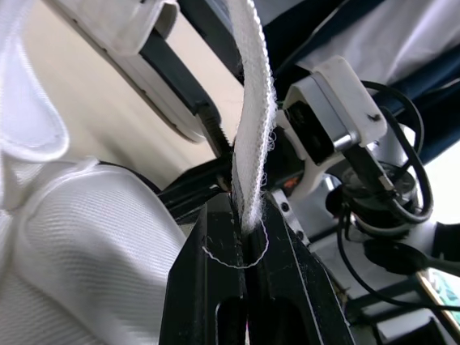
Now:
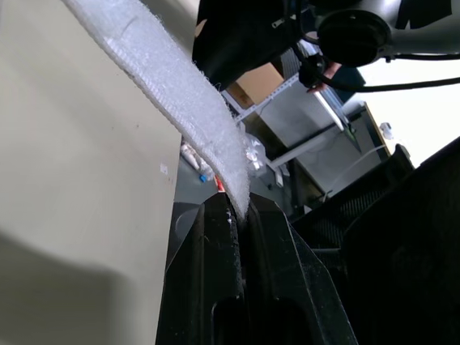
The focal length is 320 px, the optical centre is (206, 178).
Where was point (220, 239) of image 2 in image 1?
on the gripper
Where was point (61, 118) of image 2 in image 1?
out of view
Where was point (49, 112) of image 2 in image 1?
out of view
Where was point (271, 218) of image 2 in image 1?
on the gripper
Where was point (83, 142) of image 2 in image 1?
out of view
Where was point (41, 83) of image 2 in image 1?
out of view
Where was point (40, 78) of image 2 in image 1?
out of view
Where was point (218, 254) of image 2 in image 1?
on the gripper
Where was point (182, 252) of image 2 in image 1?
on the gripper
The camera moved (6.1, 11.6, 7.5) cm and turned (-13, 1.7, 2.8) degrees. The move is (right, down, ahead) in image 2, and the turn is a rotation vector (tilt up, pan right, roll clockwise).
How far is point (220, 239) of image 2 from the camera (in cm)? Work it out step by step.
Match in image 1: it moves with the camera, so can't triangulate
Estimated depth: about 6.8 cm
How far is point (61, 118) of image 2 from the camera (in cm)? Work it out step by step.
Match in image 1: out of view, so can't triangulate
Estimated depth: about 11.1 cm
